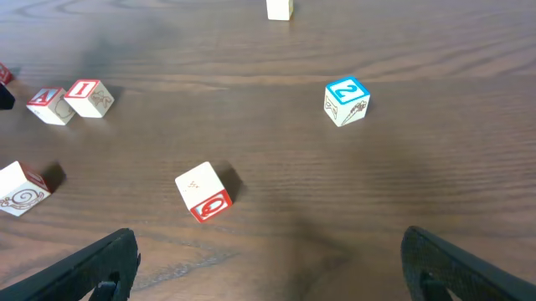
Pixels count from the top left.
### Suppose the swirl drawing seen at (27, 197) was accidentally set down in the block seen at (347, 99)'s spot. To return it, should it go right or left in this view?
left

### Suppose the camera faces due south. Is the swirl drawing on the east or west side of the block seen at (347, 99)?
east

